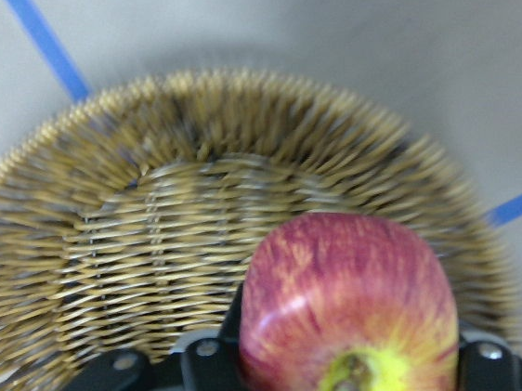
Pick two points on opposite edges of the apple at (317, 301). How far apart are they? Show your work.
Physical span ≈ 5.5 cm
Edges: (242, 301), (454, 301)
Span in the image = 454 − 242 = 212 px
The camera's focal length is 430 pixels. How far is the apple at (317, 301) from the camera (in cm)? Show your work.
Distance from the camera = focal length × physical span ÷ span in the image = 430 × 5.5 ÷ 212 = 11.2 cm
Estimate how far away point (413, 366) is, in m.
0.10
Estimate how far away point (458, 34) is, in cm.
19.8
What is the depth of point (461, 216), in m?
0.19
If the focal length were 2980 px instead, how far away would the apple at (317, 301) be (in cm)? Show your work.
Distance from the camera = focal length × physical span ÷ span in the image = 2980 × 5.5 ÷ 212 = 77.3 cm
